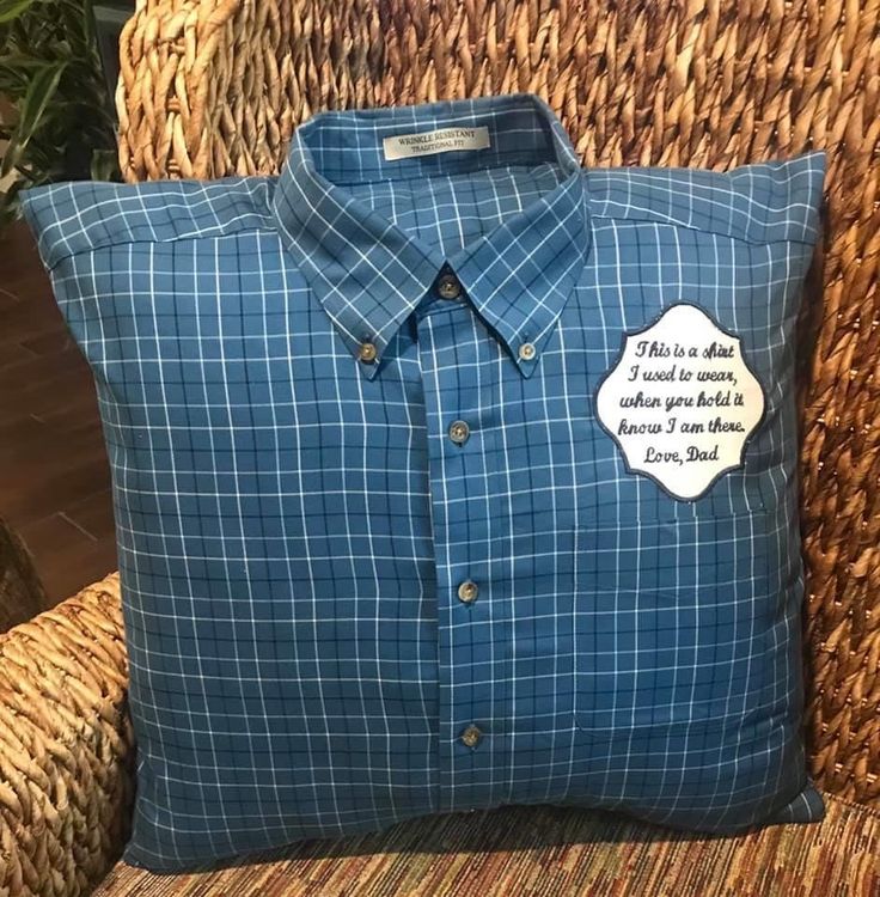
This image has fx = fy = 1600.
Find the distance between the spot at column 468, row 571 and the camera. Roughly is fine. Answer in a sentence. Along the camera's viewing axis, the spot at column 468, row 571 is 0.88 m out.
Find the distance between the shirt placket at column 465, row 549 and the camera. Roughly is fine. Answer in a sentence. Along the camera's viewing axis, the shirt placket at column 465, row 549 is 0.88 m out.
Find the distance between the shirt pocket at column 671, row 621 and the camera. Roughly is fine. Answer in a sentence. Along the camera's viewing axis, the shirt pocket at column 671, row 621 is 0.90 m out.
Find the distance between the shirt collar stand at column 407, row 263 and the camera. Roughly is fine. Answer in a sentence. Along the camera's viewing axis, the shirt collar stand at column 407, row 263 is 0.88 m out.
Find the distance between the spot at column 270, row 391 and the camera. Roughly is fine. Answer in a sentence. Along the camera's viewing axis, the spot at column 270, row 391 is 0.88 m out.
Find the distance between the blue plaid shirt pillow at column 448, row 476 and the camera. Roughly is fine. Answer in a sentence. Along the camera's viewing axis, the blue plaid shirt pillow at column 448, row 476 is 0.87 m out.
